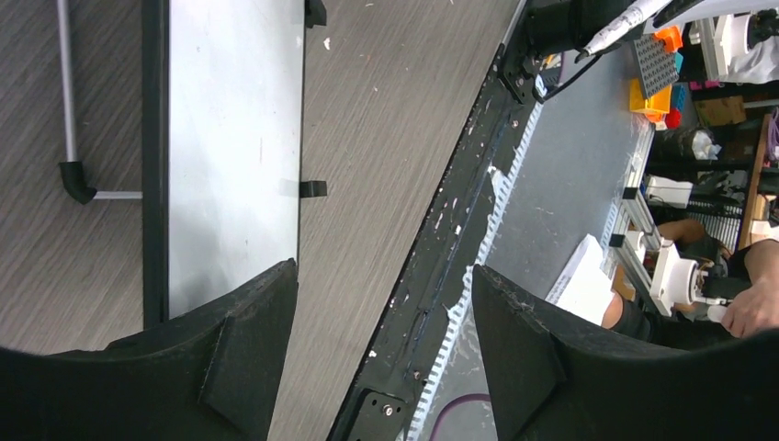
[request] If only the left half of the picture were kept, would the part of the seemingly blank whiteboard @ <236, 37> be cropped out?
[reply] no
[request] Is the gripper's horizontal pixel coordinate larger or smaller than the marker @ <607, 36>'s, when x is measured from the right edge of the camera image?
[reply] larger
[request] To bring the marker @ <607, 36> to the middle of the view, should the viewport pan left or right?
[reply] right
